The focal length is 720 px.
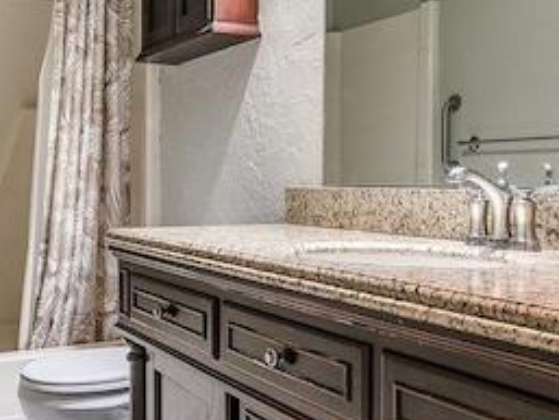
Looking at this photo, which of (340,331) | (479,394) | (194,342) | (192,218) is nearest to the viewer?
(479,394)

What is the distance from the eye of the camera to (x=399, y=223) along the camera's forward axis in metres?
1.75

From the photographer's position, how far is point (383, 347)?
0.95 m

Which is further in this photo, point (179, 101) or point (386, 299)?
point (179, 101)

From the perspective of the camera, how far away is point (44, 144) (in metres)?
2.69

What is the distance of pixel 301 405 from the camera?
1.11 meters

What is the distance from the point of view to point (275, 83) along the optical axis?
2.13 m

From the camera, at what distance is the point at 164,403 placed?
1.60 meters

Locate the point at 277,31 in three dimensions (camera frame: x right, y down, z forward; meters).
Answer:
(-0.01, -0.53, 2.11)

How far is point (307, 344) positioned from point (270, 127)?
1166 millimetres

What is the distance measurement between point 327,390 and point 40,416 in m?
1.33

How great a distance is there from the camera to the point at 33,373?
2.12m

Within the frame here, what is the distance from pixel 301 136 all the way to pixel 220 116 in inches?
13.0

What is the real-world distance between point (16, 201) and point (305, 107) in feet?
6.06

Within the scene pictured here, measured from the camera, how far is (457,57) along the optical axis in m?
1.69

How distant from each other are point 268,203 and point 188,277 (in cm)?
78

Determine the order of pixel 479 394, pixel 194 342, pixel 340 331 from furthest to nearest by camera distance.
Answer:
pixel 194 342, pixel 340 331, pixel 479 394

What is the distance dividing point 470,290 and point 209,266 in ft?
1.87

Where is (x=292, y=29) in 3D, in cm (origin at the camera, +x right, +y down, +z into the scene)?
(3, -53, 211)

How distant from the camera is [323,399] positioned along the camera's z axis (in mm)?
1061

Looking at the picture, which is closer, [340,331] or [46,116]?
[340,331]

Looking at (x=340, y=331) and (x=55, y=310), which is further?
(x=55, y=310)

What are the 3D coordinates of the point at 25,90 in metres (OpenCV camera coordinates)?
(-1.24, -0.58, 3.33)
